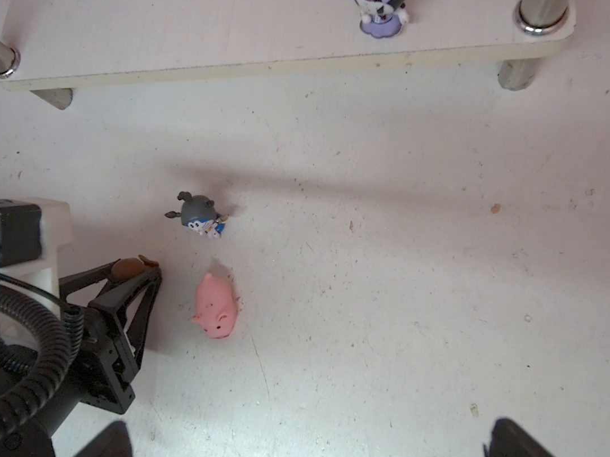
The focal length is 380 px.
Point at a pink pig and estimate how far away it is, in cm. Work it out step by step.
Location: (215, 303)
Edges: (195, 302), (236, 310)
Span in the image = sqrt((236 - 195)^2 + (310 - 302)^2) = 42 px
True span ≈ 3.4 cm
Depth = focal length * true span / span in the image = 380 * 3.4 / 42 = 30.8 cm
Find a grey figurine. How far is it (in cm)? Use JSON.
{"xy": [200, 218], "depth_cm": 31.5}
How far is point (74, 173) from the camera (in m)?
0.409
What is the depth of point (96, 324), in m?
0.249
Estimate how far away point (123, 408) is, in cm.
26.4
